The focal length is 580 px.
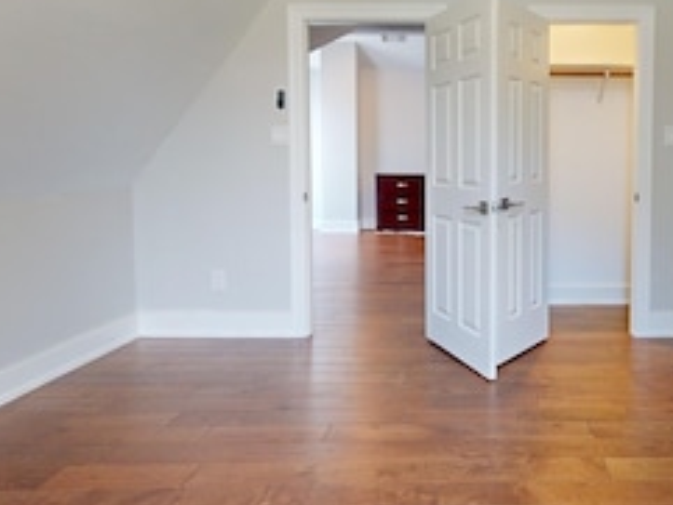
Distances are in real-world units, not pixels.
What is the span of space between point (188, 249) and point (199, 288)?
0.25 metres

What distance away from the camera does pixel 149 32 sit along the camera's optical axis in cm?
302

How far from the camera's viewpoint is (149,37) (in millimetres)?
3053

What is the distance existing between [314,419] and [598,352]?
5.24 ft

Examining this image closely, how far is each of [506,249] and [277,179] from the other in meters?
1.50

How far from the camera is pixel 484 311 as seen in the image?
295 cm

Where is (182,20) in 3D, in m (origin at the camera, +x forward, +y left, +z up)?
(3.14, 0.71, 1.20)

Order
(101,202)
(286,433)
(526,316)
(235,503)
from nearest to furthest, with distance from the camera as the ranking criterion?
(235,503) < (286,433) < (526,316) < (101,202)

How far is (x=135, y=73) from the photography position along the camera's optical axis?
10.4ft

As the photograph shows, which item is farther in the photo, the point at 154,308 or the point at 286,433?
the point at 154,308

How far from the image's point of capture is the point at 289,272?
3.81 m

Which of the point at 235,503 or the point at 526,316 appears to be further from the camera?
the point at 526,316

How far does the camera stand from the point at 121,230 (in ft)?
12.8

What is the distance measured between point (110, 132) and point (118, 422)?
1459 millimetres

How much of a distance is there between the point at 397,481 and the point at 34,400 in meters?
1.90

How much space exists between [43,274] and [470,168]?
2.20m

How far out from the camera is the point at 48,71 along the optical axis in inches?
107

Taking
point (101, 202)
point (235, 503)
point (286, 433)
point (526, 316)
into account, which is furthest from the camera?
point (101, 202)

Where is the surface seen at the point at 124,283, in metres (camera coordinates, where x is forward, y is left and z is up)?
(3.95, 1.14, -0.13)

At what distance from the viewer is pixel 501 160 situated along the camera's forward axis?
111 inches

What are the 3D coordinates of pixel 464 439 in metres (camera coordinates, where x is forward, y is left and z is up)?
(2.34, -0.55, -0.73)

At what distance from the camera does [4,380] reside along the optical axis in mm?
3257

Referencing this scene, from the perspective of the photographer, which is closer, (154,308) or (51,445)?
(51,445)
